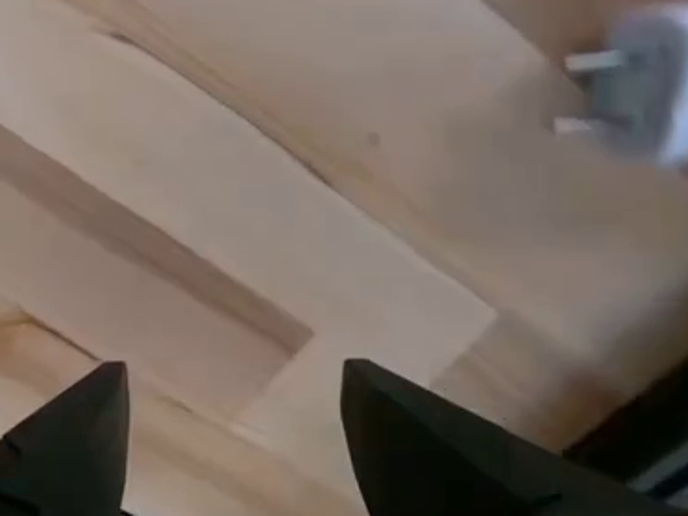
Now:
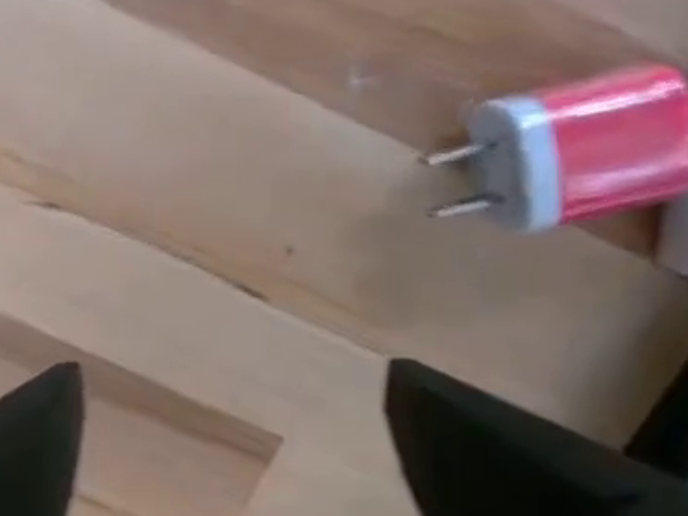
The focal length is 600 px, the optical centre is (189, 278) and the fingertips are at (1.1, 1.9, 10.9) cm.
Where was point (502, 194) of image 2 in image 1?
[632, 115]
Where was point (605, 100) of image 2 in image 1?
out of view
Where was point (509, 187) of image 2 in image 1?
[646, 108]
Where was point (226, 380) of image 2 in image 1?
[270, 264]
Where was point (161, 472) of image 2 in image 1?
[183, 346]
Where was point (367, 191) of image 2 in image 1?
[474, 90]
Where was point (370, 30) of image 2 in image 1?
out of view
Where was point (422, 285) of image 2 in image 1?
[500, 201]
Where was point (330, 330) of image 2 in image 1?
[390, 230]
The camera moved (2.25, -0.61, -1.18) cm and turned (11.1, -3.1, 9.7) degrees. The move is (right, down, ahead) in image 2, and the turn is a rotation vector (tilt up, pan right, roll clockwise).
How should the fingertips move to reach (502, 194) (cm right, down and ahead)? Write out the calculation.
In image 1: (632, 115)
Lens distortion: small
Without the rotation = (632, 115) rotated by (-11.1, 3.1, -9.7) degrees = (638, 157)
Disparity in x = 638 - 502 = 136 px
Pixels from centre = 638 - 189 = 449 px
Depth = (focal length * move right - pixels from centre * move ahead) / disparity = (600 * 2.25 - 449 * (-1.18)) / 136 = (1350 - (-529.82)) / 136 = 1879.82 / 136 = 13.8 cm
Right of the camera = (x - centre x) * depth / focal length = (502 - 189) * 13.8 / 600 = 7.2 cm
Down from the camera = (y - centre y) * depth / focal length = (194 - 278) * 13.8 / 600 = -1.9 cm
Offset = (right, down, depth) - fingertips = (7.2, -1.9, 13.8) - (1.1, 1.9, 10.9) = (6.1, -3.8, 2.9) cm
Between the fingers? no
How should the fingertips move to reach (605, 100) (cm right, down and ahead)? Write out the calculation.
In image 1: out of view, so can't triangulate
Estimated depth ~ 12.1 cm
Right of the camera = (x - centre x) * depth / focal length = (605 - 189) * 12.1 / 600 = 8.4 cm
Down from the camera = (y - centre y) * depth / focal length = (100 - 278) * 12.1 / 600 = -3.6 cm
Offset = (right, down, depth) - fingertips = (8.4, -3.6, 12.1) - (1.1, 1.9, 10.9) = (7.3, -5.5, 1.2) cm
Between the fingers? no
